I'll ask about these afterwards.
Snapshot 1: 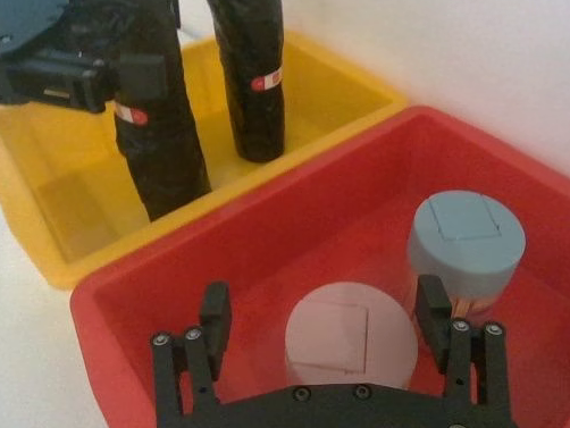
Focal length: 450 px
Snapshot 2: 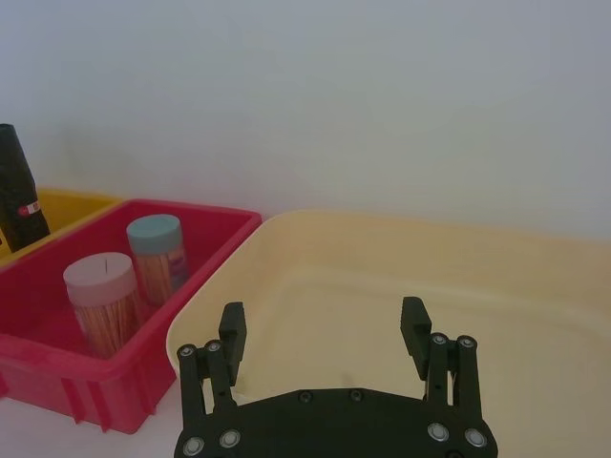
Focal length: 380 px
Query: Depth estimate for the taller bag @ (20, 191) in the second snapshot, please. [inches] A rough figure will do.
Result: about 16 in
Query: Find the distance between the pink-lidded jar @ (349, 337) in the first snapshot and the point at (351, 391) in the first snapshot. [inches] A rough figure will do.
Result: about 2 in
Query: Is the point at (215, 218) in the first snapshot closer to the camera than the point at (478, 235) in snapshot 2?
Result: yes
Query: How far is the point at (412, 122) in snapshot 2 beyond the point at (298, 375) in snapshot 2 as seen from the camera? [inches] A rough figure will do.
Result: about 3 in
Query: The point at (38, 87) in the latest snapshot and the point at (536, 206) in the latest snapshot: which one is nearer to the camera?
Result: the point at (536, 206) in the latest snapshot
